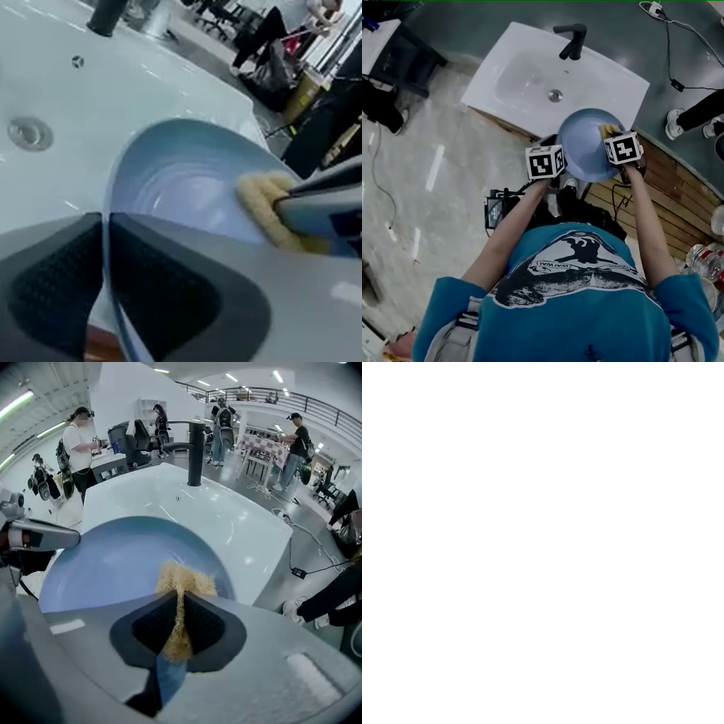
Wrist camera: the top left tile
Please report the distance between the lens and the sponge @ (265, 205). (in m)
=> 0.240 m.
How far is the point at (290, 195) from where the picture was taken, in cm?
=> 24.2 cm.
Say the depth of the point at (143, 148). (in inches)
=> 6.4 in.
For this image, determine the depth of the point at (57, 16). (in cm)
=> 28.6 cm.
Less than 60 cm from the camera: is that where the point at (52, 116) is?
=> Yes.
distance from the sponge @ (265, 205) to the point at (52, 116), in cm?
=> 27.0 cm.
